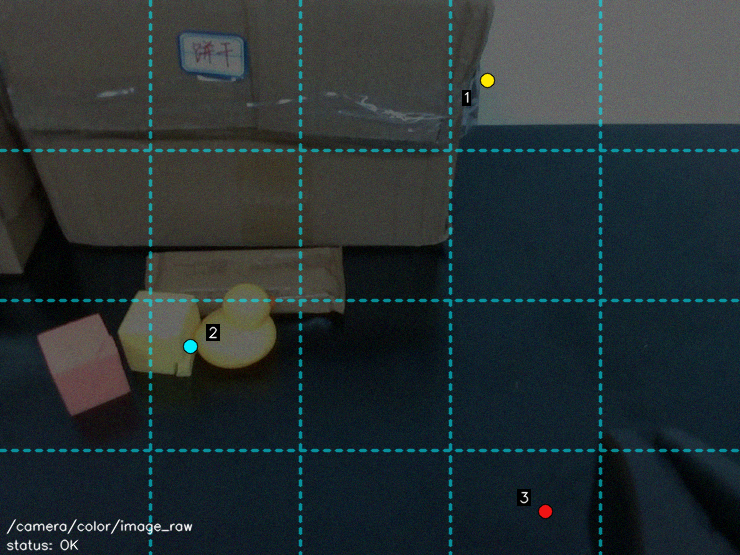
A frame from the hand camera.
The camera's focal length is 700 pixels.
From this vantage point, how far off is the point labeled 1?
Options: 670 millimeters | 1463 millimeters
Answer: 670 millimeters
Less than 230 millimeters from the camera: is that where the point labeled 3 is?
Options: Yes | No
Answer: No
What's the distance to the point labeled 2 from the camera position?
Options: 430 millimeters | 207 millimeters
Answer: 430 millimeters
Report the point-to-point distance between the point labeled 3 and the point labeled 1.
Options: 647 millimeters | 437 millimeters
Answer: 437 millimeters
